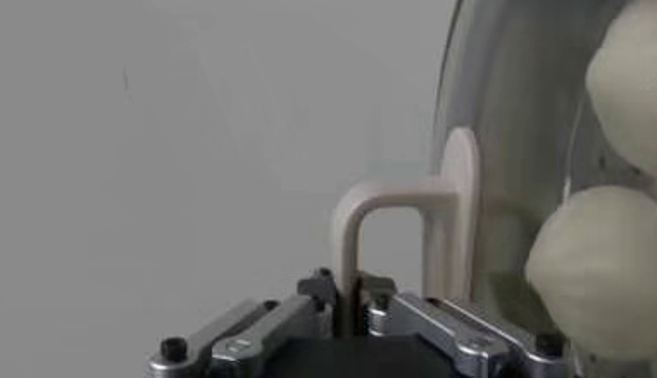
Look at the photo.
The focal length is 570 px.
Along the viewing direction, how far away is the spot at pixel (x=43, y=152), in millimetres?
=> ~478 millimetres
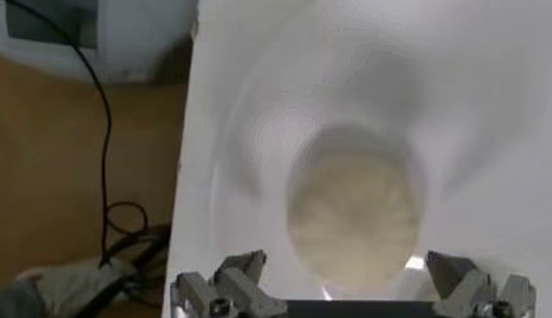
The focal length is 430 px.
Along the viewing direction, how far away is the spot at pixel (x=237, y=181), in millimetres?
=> ~269 millimetres
